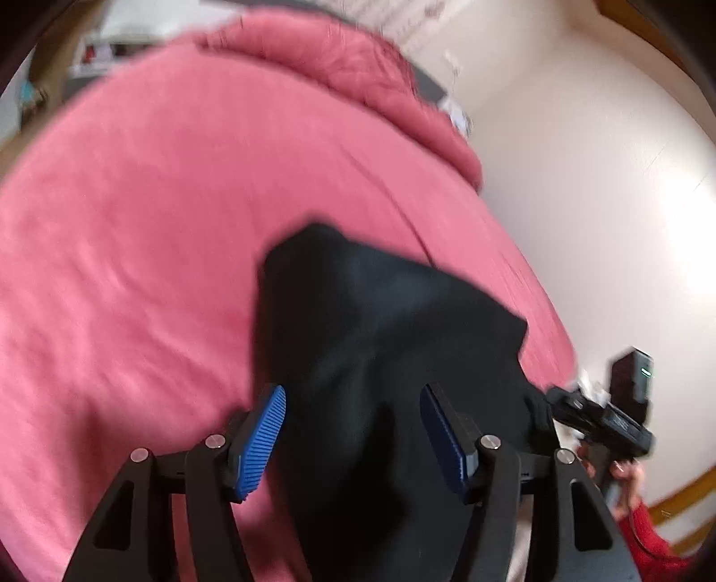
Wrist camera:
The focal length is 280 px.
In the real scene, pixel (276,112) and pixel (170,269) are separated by 17.3 inches, point to point.
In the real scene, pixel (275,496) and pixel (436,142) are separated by 56.5 inches, point to point.
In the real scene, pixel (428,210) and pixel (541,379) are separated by 18.4 inches, point to point.
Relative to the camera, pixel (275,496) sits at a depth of 5.1 inches.
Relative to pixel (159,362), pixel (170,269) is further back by 1.2 inches.
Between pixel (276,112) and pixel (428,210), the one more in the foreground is pixel (276,112).
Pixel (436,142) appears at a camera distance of 43.7 inches.
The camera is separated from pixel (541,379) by 20.1 inches.
